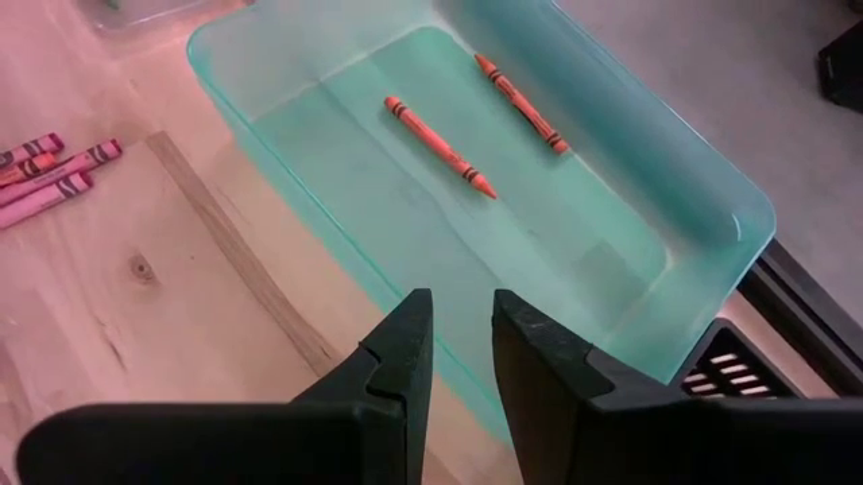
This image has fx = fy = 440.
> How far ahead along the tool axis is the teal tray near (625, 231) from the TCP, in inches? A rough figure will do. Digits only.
7
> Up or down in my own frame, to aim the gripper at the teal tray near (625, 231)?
down
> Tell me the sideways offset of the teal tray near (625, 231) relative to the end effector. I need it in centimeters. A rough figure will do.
right 12
